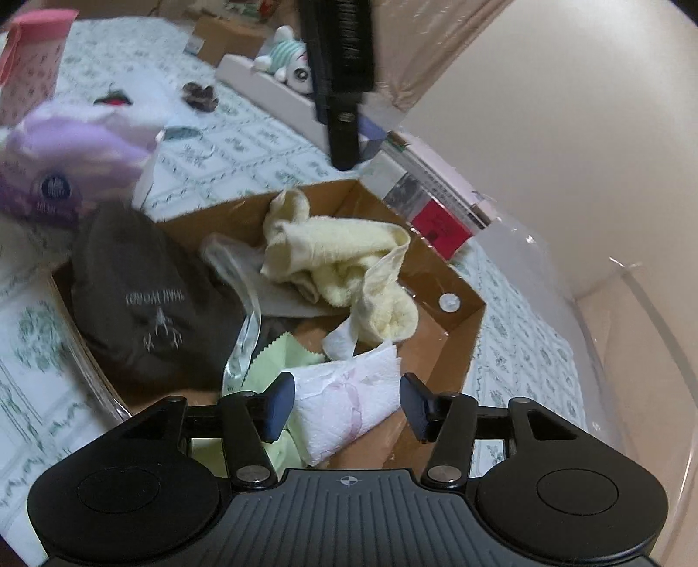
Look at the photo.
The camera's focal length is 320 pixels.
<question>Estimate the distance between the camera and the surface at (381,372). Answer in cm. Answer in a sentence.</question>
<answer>The surface at (381,372) sits about 23.5 centimeters away.</answer>
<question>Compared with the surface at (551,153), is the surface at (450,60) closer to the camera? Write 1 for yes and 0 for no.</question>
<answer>0</answer>
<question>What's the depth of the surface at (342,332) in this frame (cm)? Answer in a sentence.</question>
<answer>That's 22.9 centimeters.</answer>
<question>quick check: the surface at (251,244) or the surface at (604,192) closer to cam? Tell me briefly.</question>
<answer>The surface at (251,244).</answer>
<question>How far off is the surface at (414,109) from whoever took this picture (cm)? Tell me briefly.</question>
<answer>About 120.8 centimeters.</answer>
